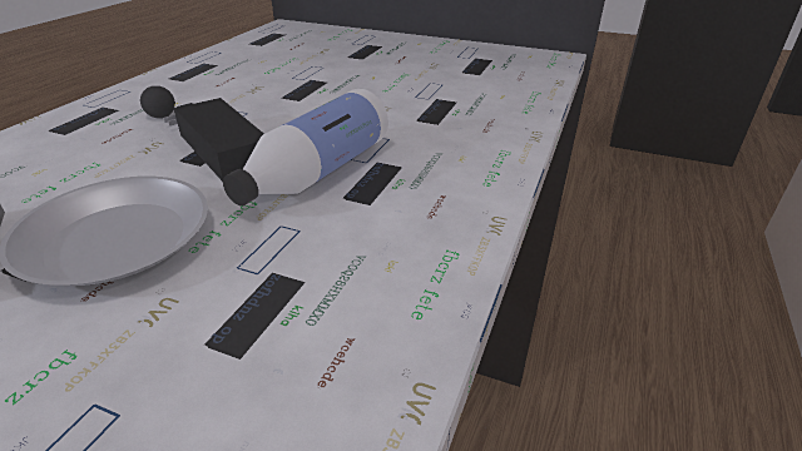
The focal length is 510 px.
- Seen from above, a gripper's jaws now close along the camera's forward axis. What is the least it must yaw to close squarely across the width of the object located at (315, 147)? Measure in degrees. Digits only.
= 58
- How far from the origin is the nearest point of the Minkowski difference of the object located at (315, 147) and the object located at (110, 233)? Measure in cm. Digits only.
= 1.8
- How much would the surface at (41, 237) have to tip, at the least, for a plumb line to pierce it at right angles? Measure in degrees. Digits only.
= 35
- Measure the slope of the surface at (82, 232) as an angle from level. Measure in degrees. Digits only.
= 0
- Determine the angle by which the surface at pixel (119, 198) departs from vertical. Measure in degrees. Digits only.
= 55
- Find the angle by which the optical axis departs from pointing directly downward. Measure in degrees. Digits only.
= 55
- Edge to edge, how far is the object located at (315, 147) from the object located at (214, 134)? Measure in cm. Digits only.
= 1.2
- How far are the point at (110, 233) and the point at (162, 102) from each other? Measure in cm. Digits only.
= 24.7
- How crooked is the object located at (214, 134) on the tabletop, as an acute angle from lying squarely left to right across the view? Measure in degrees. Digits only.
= 53
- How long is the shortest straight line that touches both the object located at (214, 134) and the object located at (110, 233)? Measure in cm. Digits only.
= 3.8
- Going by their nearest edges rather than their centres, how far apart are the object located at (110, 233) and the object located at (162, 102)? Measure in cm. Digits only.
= 17.3
